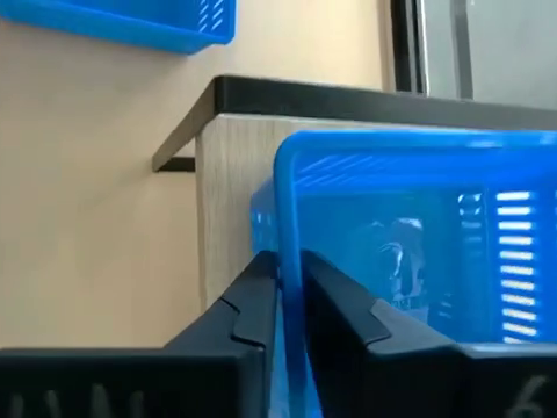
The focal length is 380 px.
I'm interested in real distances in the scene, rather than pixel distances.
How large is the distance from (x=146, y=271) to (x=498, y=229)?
0.223 metres

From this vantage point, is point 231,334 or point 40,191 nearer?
point 231,334

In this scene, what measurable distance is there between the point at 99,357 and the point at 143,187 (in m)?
0.253

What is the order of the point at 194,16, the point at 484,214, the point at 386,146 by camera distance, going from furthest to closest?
the point at 194,16, the point at 484,214, the point at 386,146

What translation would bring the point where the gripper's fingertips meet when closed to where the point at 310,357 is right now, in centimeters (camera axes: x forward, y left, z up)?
(-1.7, -0.2, -1.7)

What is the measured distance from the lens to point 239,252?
0.428ft

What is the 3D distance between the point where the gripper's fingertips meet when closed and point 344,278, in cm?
2.4

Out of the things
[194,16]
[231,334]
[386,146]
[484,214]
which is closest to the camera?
[231,334]

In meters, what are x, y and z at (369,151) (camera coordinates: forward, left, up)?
(0.103, -0.024, 0.015)

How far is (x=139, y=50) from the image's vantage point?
0.891 feet

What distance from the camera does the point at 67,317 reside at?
0.247 metres

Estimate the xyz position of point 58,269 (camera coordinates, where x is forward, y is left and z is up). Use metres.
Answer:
(0.246, 0.148, -0.041)

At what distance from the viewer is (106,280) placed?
258 mm

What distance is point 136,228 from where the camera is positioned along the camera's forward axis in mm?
268

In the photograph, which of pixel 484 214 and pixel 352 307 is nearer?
pixel 352 307

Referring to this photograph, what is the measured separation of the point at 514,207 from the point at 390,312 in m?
0.152

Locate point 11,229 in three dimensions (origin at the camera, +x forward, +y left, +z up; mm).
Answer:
(235, 173, -13)

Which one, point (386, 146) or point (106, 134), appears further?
point (106, 134)

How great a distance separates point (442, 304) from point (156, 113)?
8.89 inches

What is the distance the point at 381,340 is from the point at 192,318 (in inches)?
9.62

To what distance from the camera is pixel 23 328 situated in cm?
23.7

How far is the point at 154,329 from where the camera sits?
271 mm

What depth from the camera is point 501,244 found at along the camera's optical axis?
0.193 metres

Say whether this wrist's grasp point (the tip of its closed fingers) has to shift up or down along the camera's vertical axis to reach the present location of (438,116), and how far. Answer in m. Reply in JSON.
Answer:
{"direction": "up", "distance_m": 0.051}

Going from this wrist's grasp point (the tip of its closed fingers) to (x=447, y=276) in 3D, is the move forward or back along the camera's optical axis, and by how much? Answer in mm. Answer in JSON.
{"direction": "forward", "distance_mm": 83}

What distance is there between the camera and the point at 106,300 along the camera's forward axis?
258mm

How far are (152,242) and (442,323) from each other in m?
0.195
